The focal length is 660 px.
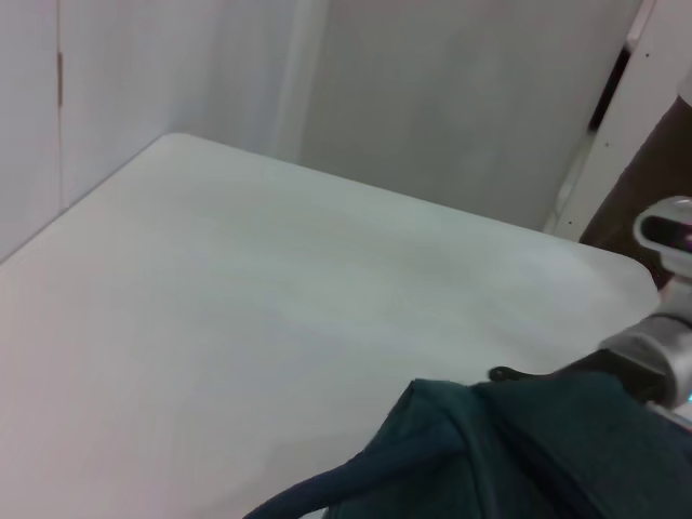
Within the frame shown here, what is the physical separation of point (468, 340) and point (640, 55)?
3.887 ft

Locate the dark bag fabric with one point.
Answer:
[519,453]

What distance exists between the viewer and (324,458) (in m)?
0.43

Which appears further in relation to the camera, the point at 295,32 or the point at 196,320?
the point at 295,32

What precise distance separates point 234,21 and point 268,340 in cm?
52.4

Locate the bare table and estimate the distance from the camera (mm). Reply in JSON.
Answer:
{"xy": [270, 303], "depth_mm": 556}

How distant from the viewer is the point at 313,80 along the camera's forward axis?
1.58 meters

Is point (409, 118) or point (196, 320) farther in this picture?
point (409, 118)

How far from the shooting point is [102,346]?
47.1cm

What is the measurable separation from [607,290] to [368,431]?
14.64 inches

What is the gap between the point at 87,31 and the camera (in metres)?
0.52

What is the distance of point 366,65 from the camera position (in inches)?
60.76

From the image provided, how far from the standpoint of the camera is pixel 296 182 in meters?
0.75

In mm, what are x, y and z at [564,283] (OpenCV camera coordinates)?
(238, 22, 699)

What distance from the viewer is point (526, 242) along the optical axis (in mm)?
756

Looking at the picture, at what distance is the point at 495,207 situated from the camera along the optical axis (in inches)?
66.92

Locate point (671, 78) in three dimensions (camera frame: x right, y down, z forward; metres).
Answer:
(0.721, -0.401, 1.443)

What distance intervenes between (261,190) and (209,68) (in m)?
0.22

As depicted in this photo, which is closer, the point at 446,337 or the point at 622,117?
the point at 446,337

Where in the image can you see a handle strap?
[324,493]
